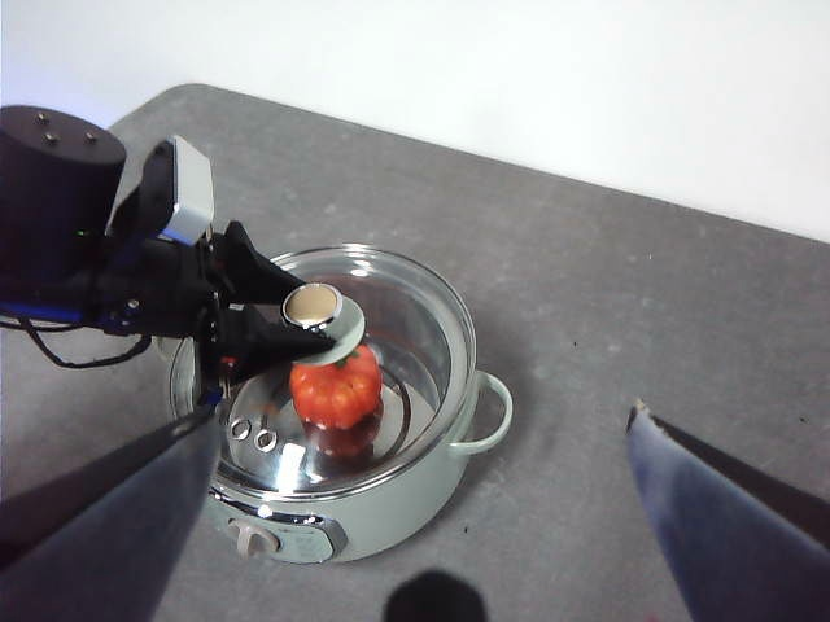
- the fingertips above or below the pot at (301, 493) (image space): Above.
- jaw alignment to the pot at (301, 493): 82 mm to the left, then 182 mm down.
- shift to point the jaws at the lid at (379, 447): 41 mm to the left, then 240 mm down.
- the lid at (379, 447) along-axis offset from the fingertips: 338 mm.
